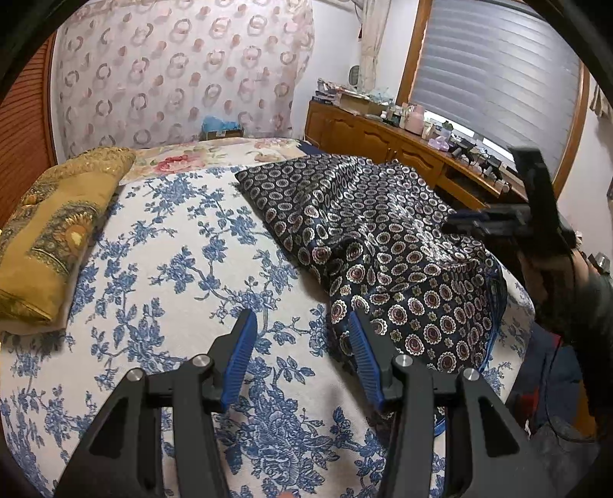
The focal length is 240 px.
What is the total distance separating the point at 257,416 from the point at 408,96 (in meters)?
2.22

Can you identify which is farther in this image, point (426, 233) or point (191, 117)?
point (191, 117)

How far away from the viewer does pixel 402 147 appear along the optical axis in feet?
4.36

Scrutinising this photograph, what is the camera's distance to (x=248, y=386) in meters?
0.13

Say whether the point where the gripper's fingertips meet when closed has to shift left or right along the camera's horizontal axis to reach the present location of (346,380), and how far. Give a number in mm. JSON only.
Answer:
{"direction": "right", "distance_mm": 29}

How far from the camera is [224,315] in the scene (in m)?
0.16

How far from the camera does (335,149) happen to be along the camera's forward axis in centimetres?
187.1

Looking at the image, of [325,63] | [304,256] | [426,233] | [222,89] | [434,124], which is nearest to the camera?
[304,256]

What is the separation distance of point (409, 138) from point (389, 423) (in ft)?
5.17

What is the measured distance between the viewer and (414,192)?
34.6 cm

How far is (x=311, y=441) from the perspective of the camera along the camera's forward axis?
10.7cm

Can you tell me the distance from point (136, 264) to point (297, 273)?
15.0cm

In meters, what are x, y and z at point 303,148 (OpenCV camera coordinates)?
(-0.006, -0.654, 1.346)

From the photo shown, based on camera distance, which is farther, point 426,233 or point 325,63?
point 325,63

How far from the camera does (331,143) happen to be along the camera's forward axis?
74.04 inches

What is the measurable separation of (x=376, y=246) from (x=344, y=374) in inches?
5.09

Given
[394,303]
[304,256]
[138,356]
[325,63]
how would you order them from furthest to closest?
1. [325,63]
2. [304,256]
3. [394,303]
4. [138,356]

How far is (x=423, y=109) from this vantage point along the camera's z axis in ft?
4.45

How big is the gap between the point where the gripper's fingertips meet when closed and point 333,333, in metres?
0.05

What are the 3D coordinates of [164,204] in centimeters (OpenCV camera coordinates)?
(-17.1, -6.2, 24.8)

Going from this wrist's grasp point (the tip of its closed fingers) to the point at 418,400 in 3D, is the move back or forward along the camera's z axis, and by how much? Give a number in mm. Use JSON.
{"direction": "back", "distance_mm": 76}

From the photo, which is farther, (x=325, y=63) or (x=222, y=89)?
(x=325, y=63)

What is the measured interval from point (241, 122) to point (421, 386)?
2.18 m

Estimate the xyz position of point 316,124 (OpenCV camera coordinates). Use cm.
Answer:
(11.7, -123.8, 199.3)

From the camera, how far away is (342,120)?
1692mm

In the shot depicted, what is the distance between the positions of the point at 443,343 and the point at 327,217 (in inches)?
6.61

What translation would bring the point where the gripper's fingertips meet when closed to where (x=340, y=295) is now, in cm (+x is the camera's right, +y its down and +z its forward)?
(2.7, -0.5, 4.1)
